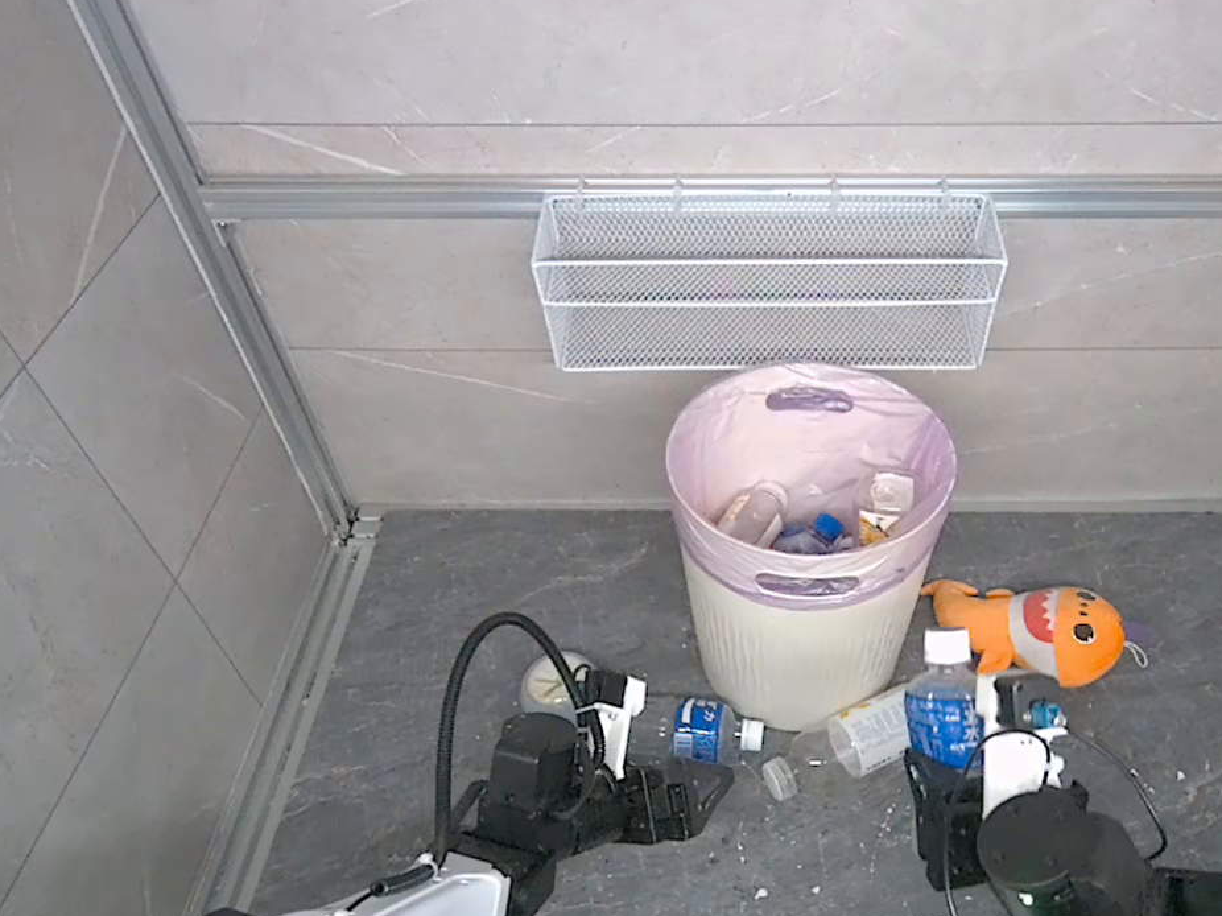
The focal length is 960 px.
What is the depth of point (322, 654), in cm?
112.1
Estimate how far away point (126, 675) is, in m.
0.863
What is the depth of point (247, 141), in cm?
90.0
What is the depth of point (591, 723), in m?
0.789
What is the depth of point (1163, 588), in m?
1.158
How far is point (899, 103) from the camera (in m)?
0.873
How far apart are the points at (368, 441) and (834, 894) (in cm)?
76.5
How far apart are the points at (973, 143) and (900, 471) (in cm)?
31.4
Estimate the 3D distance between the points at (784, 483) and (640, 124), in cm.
37.4
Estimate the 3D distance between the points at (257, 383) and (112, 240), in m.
0.241
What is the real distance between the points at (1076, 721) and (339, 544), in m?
0.938
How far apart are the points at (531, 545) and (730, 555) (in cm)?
46.6
